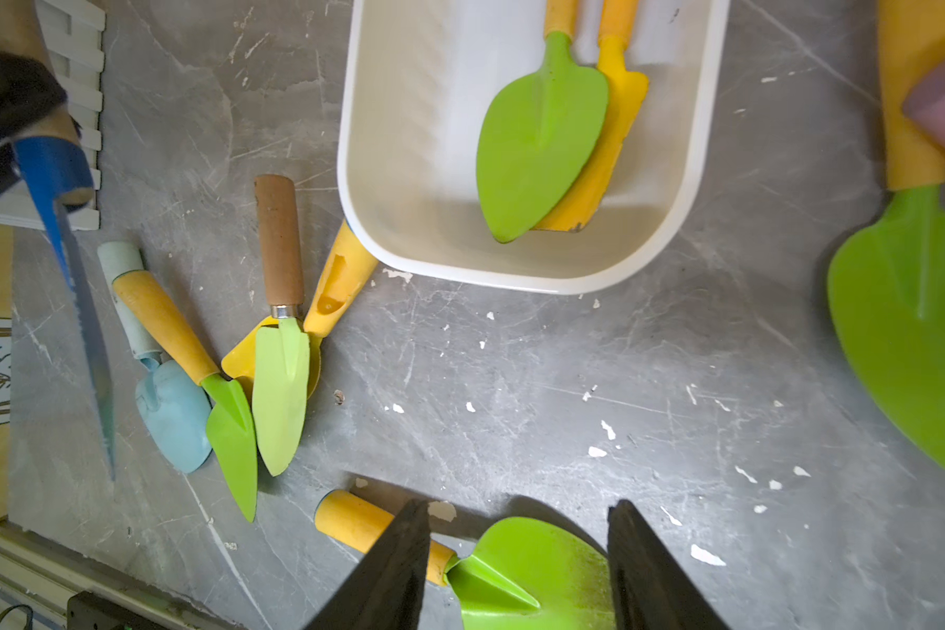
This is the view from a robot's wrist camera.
Prompt: How far in front of the end effector tip, along its axis, is the shovel near (174, 405) in centimetres? Use a full sentence.
Response: The remaining forward travel before the fingers are even with the shovel near (174, 405) is 16.7 cm.

Prompt: Along the gripper's pointing direction, would the yellow handle near (139, 290) lie beyond a 48 cm advance? Reply YES or NO.
Response: NO.

Prompt: The wooden handle near (275, 189) — how far ahead of the fingertips along the approach axis in centimetres? Use a full sentence.
Response: For the fingertips to be even with the wooden handle near (275, 189), the arm must advance 17.9 cm.

Prompt: The shovel near (174, 405) is to the right of the end effector, true? Reply YES or NO.
Response: NO.

Prompt: What lateral offset separates the yellow handle near (139, 290) from the gripper's fingertips in centimetres? Use a full sentence.
Response: Measured left/right from the fingertips, the yellow handle near (139, 290) sits 29.5 cm to the left.

